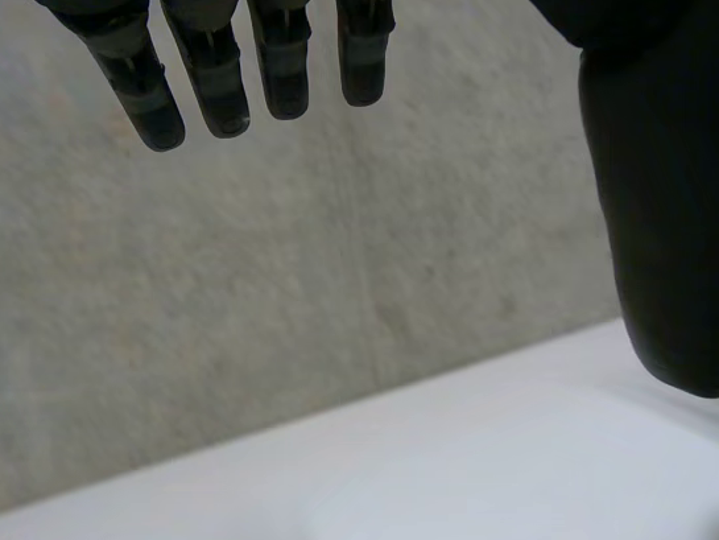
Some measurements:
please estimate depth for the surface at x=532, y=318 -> 78.5 centimeters
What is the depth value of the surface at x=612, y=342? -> 73.4 centimeters
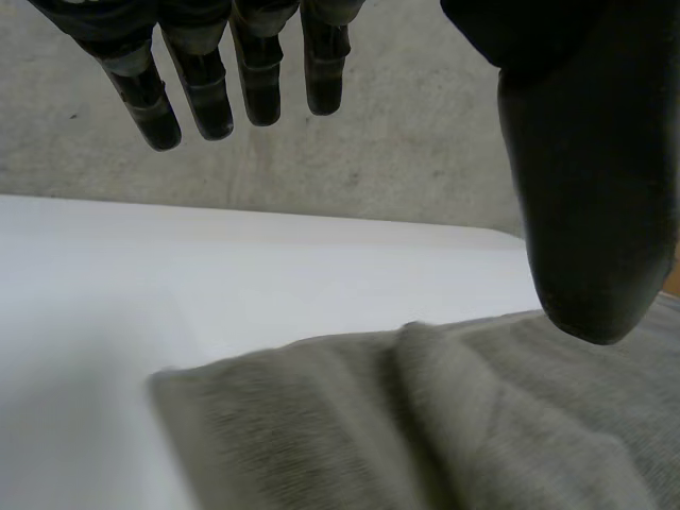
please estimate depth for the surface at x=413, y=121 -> 76.9 centimeters
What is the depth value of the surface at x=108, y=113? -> 51.0 centimeters
